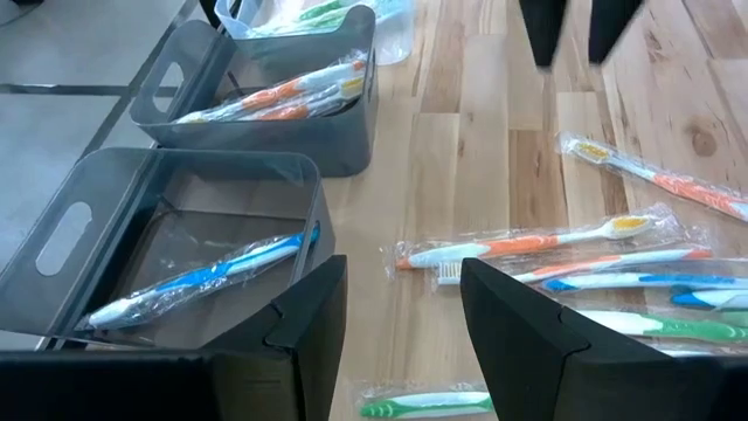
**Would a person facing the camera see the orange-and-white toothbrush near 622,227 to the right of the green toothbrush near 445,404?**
no

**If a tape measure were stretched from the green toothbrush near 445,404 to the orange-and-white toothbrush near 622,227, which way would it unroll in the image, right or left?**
right

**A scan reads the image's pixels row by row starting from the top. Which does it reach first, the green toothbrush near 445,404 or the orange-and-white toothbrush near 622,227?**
the orange-and-white toothbrush

